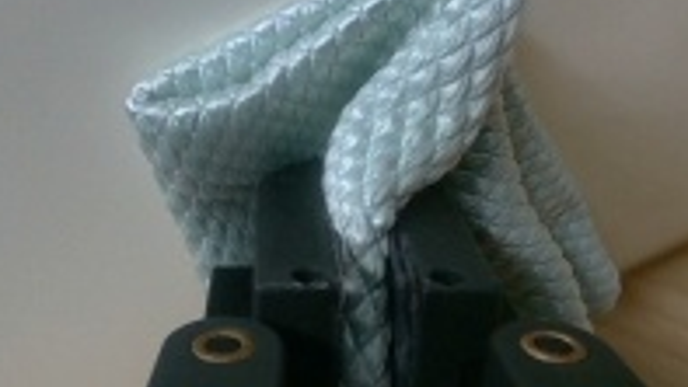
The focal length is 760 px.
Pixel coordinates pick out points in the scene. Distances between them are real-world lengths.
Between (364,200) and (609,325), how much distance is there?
10.1 cm

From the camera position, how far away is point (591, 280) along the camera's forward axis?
12.9 cm

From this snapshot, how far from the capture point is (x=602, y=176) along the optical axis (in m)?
0.14

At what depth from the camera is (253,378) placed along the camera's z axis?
0.07 m

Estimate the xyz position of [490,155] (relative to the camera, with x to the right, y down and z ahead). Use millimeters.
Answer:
(18, -5, 100)

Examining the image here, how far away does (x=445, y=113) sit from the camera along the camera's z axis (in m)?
0.09

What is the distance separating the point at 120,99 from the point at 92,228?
0.080 feet

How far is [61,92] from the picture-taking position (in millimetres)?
89

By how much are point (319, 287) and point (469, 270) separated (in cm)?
1.6

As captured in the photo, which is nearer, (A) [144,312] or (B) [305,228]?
(B) [305,228]

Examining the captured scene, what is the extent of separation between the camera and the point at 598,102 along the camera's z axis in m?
0.12

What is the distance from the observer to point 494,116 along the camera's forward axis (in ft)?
0.33

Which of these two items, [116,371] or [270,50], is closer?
[270,50]

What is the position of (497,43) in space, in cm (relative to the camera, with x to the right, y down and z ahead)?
(1.8, -1.8, 9.1)

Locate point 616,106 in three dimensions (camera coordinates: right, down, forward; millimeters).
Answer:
(41, -13, 119)

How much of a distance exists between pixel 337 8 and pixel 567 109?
0.04m

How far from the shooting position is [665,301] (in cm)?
16.9

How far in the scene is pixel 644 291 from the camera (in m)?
0.17

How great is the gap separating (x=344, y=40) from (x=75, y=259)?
0.178 feet

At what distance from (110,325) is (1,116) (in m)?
0.05
